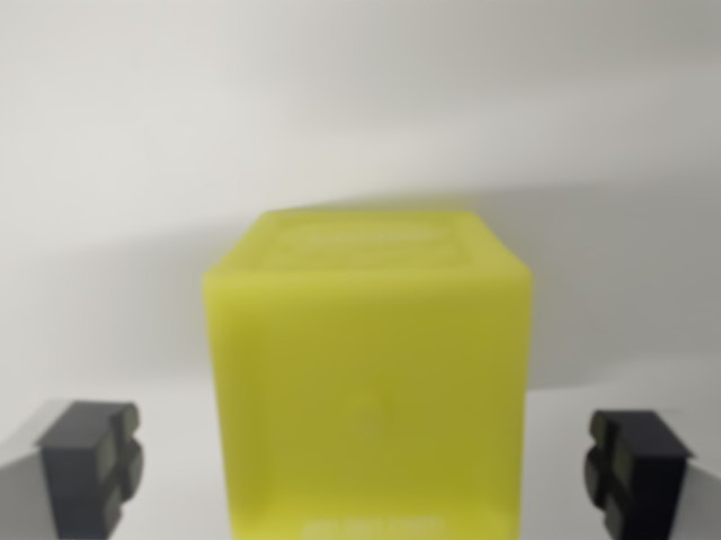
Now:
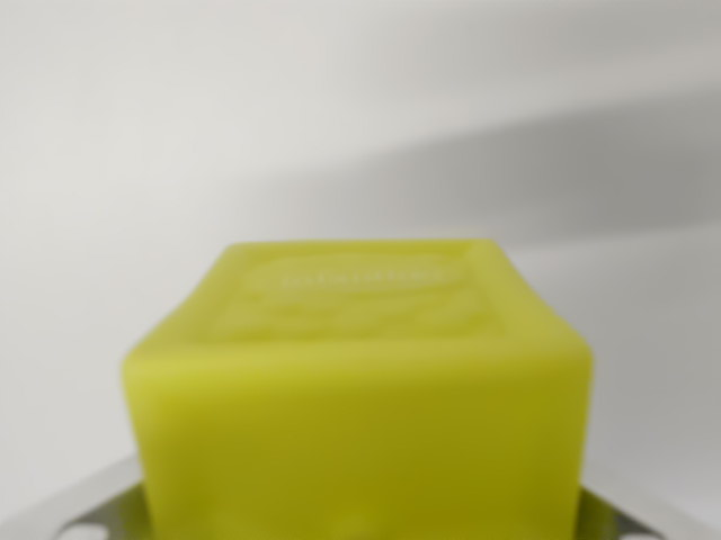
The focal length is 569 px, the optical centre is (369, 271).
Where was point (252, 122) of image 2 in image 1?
[135, 138]
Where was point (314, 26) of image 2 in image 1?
out of view
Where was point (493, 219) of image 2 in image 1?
[595, 320]
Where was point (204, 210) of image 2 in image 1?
[53, 302]
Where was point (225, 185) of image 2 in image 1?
[90, 256]
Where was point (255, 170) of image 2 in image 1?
[144, 229]
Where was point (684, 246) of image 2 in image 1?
out of view
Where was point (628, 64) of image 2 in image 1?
out of view
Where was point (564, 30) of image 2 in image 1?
out of view
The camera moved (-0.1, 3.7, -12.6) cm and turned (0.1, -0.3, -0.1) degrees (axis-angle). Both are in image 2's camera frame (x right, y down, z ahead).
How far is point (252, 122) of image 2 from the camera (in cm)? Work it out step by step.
Same point in image 1: (135, 138)
Lens distortion: small
Corrected for the turn = (135, 138) rotated by (-0.1, 0.3, 0.1) degrees = (139, 139)
Disparity in x = 139 − 252 = -113 px
Pixels from centre = 139 − 369 = -230 px
Depth = (focal length × move right − pixels from centre × move ahead) ÷ disparity = (569 × (-0.1) − (-230) × (-12.6)) ÷ (-113) = (-56.9 − 2898) ÷ (-113) = -2954.9 ÷ (-113) = 26.1 cm
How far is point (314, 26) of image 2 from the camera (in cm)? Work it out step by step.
Same point in image 1: out of view, so can't triangulate
Estimated depth ≈ 24.9 cm
